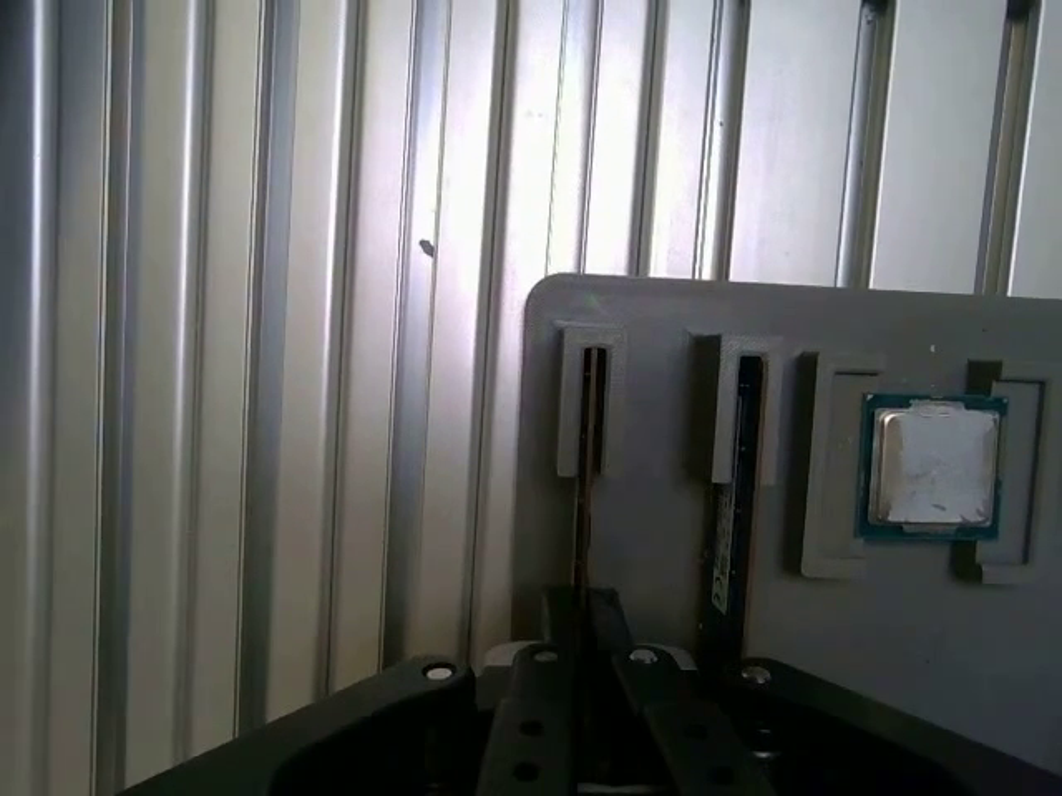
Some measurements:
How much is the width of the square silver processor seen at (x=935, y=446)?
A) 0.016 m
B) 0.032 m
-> B)
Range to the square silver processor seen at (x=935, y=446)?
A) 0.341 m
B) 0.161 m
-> B)
